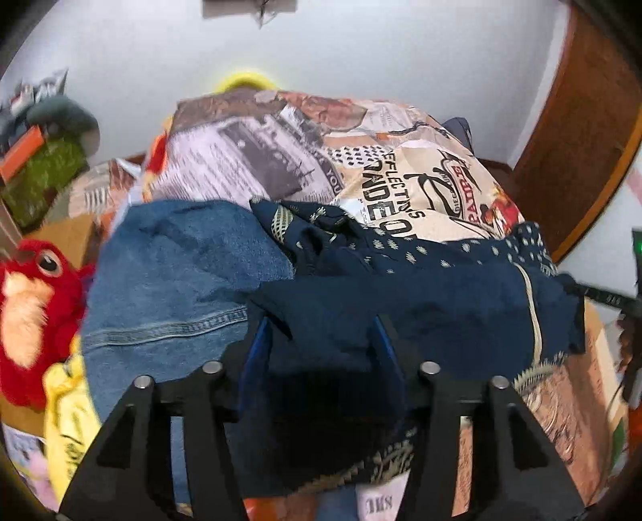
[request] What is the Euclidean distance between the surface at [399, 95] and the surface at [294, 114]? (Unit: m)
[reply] 1.02 m
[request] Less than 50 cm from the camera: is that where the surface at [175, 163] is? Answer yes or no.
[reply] yes
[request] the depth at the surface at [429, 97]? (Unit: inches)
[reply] 43 in
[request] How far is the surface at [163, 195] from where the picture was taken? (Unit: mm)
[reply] 264 mm
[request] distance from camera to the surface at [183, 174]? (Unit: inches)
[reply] 11 in
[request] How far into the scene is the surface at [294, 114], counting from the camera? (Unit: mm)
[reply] 417 mm
